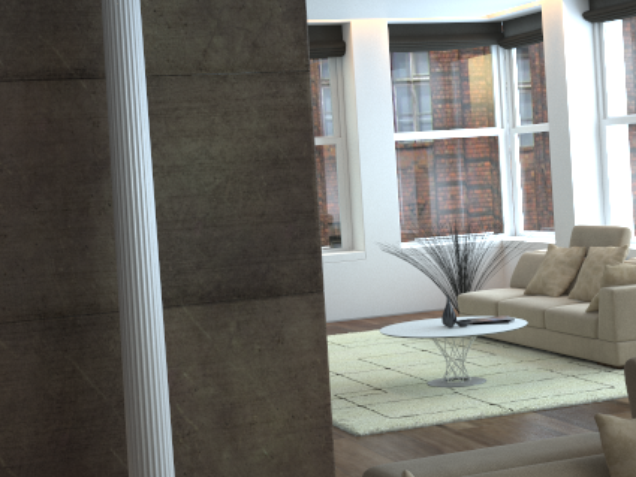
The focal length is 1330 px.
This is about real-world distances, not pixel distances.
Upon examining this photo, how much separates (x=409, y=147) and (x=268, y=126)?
804cm

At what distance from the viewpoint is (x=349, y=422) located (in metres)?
8.03

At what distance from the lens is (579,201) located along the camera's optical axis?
12.5 meters

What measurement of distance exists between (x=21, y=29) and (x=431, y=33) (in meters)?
8.71

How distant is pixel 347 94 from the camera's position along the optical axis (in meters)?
13.5

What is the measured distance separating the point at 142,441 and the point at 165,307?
625 millimetres

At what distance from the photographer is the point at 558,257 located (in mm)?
10828

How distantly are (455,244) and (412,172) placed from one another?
1763 millimetres

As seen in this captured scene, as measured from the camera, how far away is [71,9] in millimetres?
5639

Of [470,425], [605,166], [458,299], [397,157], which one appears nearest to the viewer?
[470,425]

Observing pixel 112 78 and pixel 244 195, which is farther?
pixel 244 195

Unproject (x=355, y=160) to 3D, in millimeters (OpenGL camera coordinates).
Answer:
(382, 792, -13455)

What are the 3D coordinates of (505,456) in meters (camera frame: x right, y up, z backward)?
(0.54, -0.63, -3.86)

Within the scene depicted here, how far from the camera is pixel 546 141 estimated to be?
13495 millimetres

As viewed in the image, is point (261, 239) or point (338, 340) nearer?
point (261, 239)

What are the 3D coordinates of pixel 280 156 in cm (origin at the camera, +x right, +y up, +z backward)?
(-17, 37, -597)

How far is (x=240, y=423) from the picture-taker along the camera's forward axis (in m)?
5.95

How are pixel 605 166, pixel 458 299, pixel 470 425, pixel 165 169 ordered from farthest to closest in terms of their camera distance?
pixel 605 166 > pixel 458 299 > pixel 470 425 > pixel 165 169

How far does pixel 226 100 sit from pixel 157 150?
1.24 ft

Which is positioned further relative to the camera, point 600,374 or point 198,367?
point 600,374

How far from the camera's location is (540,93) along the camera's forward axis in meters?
13.6

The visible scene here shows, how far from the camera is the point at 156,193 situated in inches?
228

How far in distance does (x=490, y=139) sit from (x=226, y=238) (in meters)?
8.65
